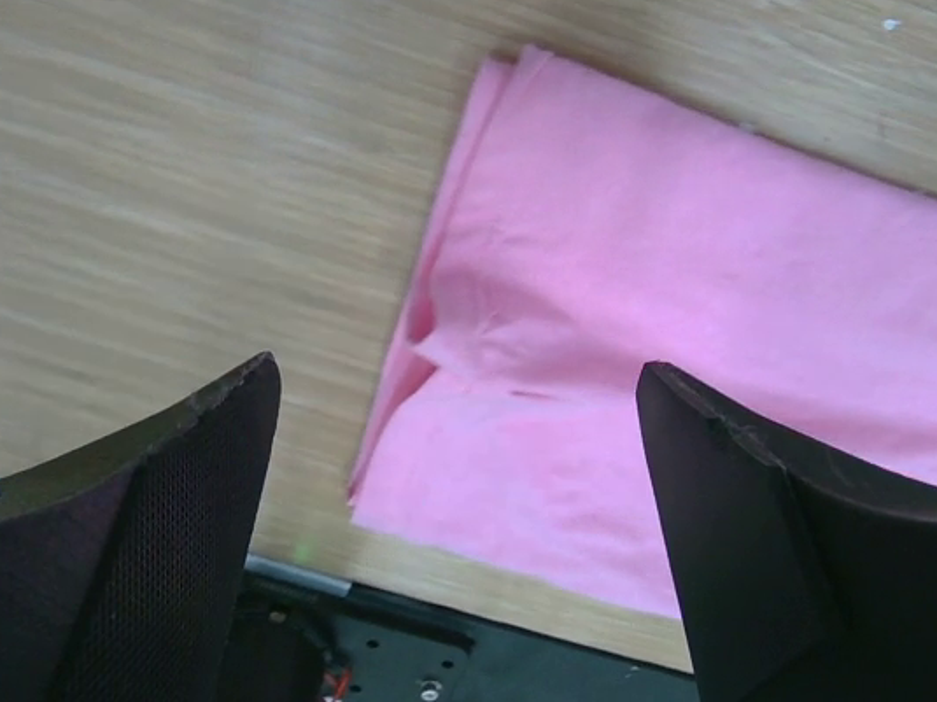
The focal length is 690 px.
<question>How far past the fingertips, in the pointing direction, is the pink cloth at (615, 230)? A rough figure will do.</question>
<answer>About 0.09 meters along the axis.</answer>
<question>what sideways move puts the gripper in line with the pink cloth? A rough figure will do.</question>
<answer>Best guess: 0.05 meters right.</answer>
